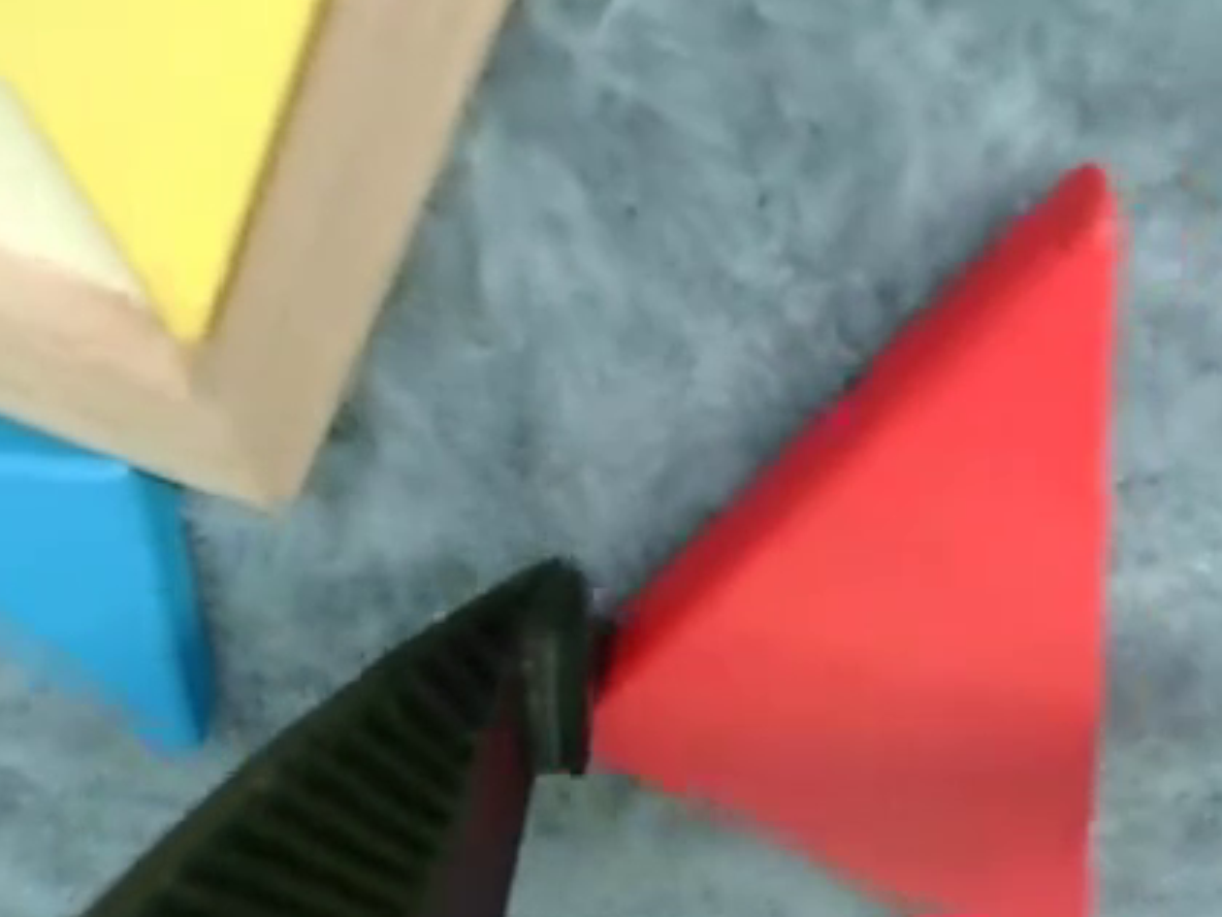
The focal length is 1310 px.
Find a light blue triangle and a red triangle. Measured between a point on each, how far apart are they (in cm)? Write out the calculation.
Light blue triangle: pixel (30, 537), depth ≈ 10.7 cm
Red triangle: pixel (862, 668), depth ≈ 10.9 cm
Difference across the image ≈ 6.9 cm
Depth difference = 10.9 - 10.7 = 0.2 cm
Total distance = √(difference across the image² + depth difference²) = √(6.9² + 0.2²) = 6.9 cm
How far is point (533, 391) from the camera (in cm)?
10.8
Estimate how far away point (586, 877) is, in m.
0.14
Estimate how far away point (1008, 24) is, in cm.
8.8
